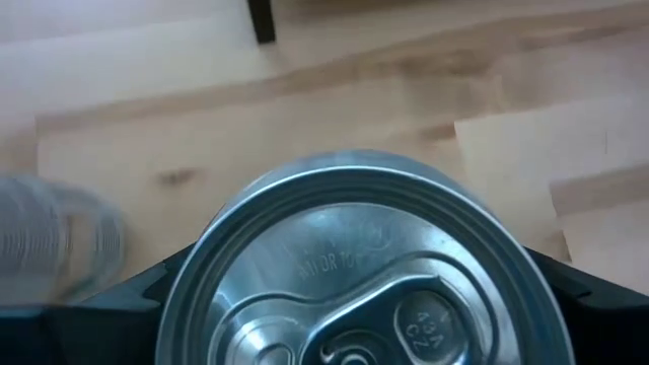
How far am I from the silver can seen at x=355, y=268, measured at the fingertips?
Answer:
approx. 46 millimetres
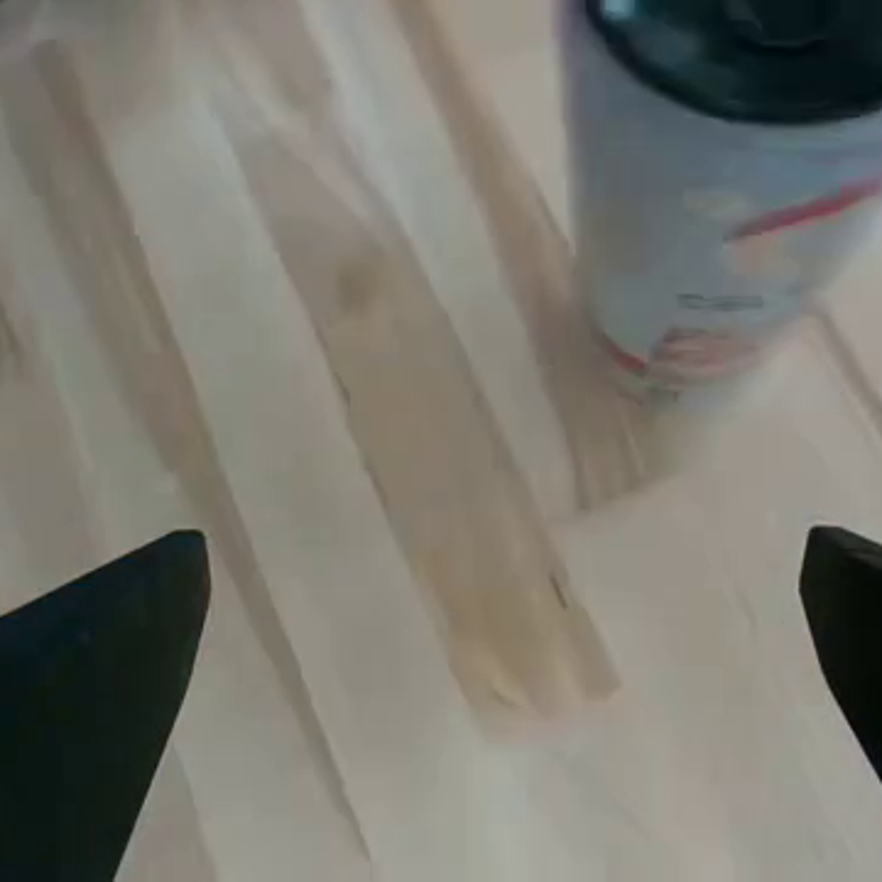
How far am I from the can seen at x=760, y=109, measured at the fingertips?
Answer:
approx. 67 millimetres
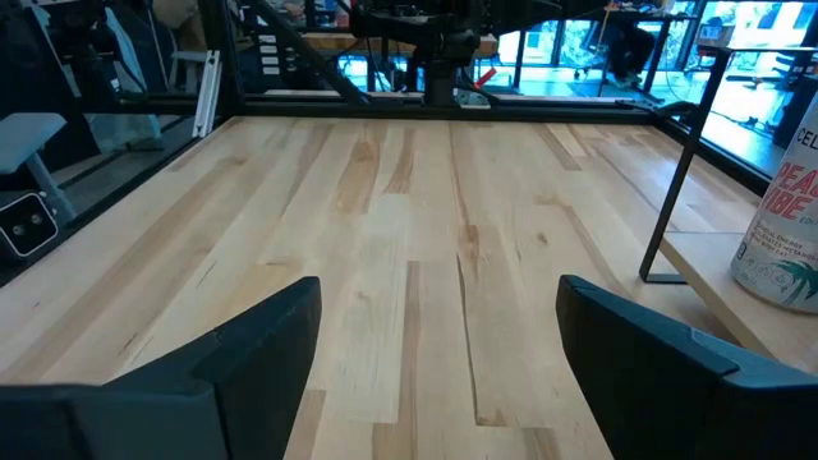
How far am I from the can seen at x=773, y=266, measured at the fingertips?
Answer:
approx. 253 millimetres
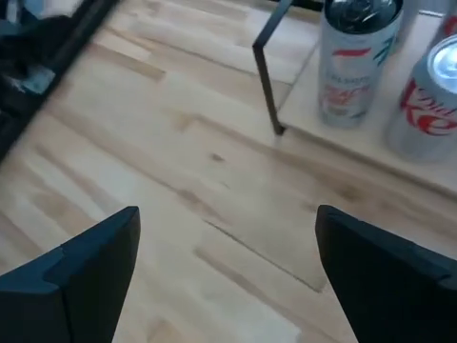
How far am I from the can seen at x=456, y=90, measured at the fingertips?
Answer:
approx. 215 millimetres
